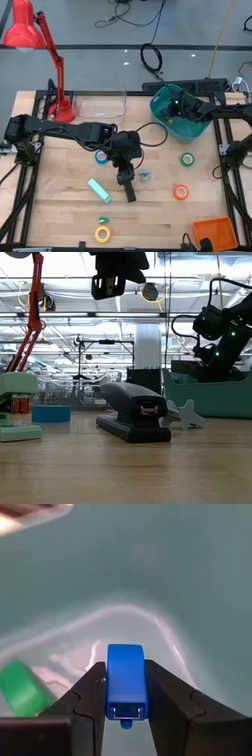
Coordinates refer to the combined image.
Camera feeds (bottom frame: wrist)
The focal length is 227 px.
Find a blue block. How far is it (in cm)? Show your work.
Position in the image: (125, 682)
Edge pixels: (127, 644), (127, 728)
Apparent span = 728 − 644 = 84 px
Real span ≈ 3.7 cm
Distance from the camera = focal length × real span / apparent span = 227 × 3.7 / 84 = 10.0 cm
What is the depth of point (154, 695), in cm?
8.3
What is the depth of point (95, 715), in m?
0.061
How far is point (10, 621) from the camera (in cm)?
17.1
